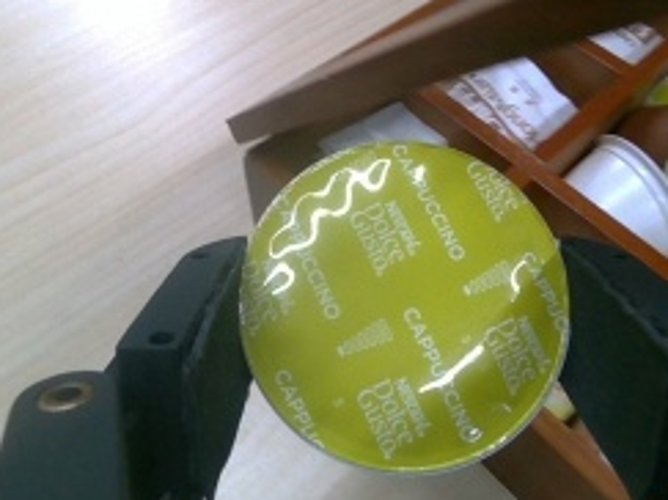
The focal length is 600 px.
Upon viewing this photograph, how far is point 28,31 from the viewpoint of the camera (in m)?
0.292

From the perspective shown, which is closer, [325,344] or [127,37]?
[325,344]

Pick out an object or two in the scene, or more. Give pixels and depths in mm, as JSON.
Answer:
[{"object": "lime-green foil-topped coffee capsule", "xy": [402, 309], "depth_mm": 88}]

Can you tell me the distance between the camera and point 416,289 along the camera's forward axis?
0.289 ft

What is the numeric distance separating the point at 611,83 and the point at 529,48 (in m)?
0.141

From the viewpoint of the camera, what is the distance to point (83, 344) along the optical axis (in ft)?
0.701

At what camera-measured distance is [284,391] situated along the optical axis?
8.8 centimetres

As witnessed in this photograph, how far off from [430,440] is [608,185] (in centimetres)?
14.4

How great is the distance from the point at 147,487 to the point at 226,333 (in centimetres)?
2.2

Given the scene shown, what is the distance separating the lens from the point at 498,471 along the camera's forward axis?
0.186 metres

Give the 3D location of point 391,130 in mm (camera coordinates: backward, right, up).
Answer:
(-210, 20, 42)

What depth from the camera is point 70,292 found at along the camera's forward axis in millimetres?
224

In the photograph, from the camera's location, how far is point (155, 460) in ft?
0.236

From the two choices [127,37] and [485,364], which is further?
[127,37]

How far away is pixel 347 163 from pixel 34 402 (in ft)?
0.178

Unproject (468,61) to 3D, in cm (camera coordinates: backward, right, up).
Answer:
(-10.4, 2.4, 3.3)

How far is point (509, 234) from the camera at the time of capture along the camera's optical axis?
0.294 feet

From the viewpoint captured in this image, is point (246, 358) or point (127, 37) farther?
point (127, 37)
